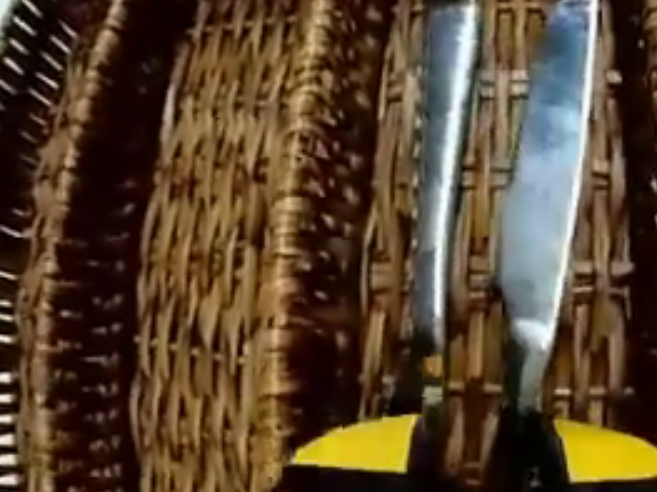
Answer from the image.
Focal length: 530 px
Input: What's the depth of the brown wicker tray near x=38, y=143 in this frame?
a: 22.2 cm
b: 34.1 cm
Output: a
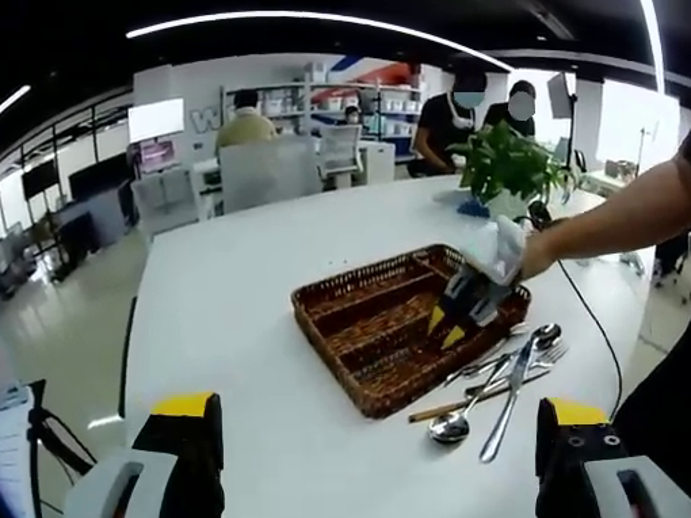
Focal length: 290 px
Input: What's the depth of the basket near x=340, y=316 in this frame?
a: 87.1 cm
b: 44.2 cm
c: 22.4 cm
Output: b
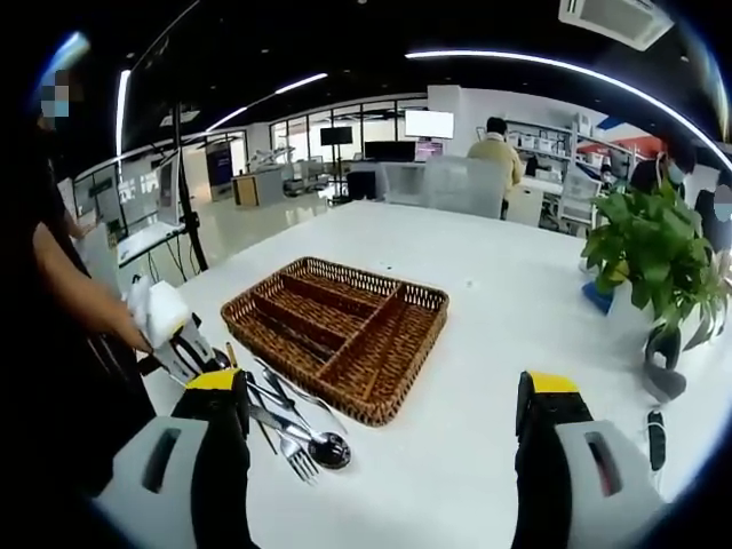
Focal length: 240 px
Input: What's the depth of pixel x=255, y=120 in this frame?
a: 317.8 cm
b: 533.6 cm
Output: b
